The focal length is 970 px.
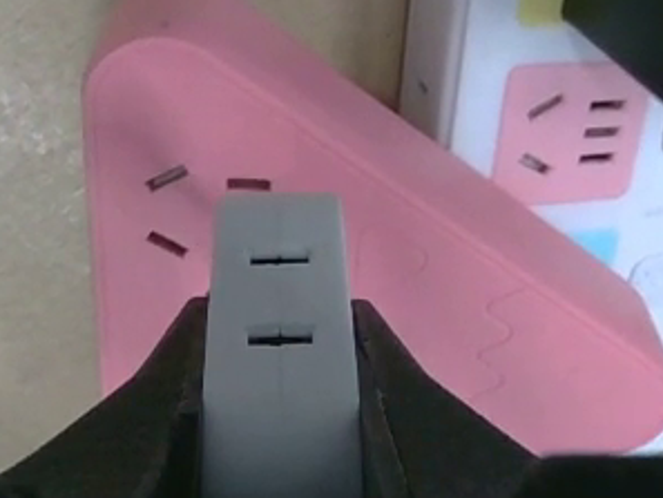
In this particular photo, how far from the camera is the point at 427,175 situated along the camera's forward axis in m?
0.178

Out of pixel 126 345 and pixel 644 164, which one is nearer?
pixel 126 345

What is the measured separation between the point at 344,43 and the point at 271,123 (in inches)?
2.34

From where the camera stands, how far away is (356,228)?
0.173 meters

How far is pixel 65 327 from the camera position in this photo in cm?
23.9

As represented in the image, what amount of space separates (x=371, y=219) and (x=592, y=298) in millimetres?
50

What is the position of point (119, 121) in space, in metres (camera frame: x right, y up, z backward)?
(-0.035, 0.021, -0.159)

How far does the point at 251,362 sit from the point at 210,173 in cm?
6.5

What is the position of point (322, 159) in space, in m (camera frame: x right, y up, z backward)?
(-0.002, 0.016, -0.166)

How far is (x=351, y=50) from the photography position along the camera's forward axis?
0.708ft

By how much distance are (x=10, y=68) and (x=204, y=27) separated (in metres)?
0.063

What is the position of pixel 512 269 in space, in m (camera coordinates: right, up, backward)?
(0.033, -0.003, -0.181)

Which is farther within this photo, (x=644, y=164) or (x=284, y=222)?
(x=644, y=164)

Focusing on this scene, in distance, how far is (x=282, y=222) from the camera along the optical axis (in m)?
0.128

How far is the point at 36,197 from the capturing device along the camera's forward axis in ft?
0.714

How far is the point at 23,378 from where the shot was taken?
24.4 cm

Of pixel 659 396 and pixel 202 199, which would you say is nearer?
pixel 202 199

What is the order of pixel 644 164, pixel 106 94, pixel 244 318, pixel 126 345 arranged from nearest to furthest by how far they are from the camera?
1. pixel 244 318
2. pixel 106 94
3. pixel 126 345
4. pixel 644 164

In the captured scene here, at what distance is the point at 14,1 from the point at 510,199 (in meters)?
0.108

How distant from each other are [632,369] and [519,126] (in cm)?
5.3

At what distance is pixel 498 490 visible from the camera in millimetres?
78

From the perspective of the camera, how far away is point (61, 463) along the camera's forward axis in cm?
8.3

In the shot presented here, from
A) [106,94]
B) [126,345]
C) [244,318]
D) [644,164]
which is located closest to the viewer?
[244,318]
